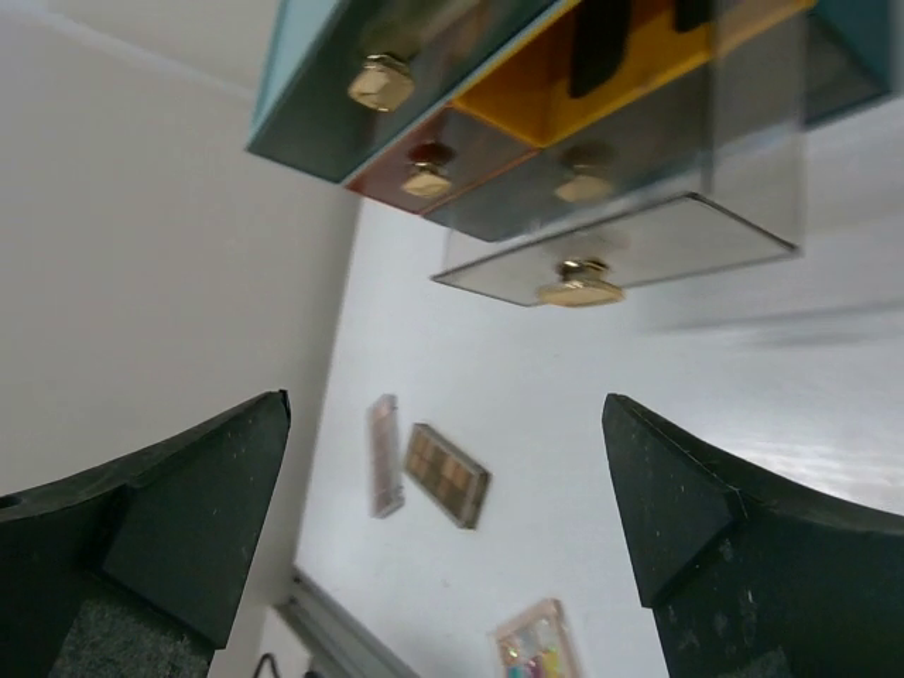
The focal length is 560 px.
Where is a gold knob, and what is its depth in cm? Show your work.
Pixel: (384, 84)
Edge pixels: (370, 106), (398, 61)
Span in pixels = √((398 − 370)² + (106 − 61)²) = 53 px
True span ≈ 2.9 cm
Distance from the camera = focal length × true span / span in pixels = 560 × 2.9 / 53 = 30.6 cm
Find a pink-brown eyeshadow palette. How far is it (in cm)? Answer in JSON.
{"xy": [447, 473], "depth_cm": 50.2}
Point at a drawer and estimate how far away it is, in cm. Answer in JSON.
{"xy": [428, 43], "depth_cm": 27.7}
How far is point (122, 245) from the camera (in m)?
0.759
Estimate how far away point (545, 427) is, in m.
0.418
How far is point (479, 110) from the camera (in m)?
0.324
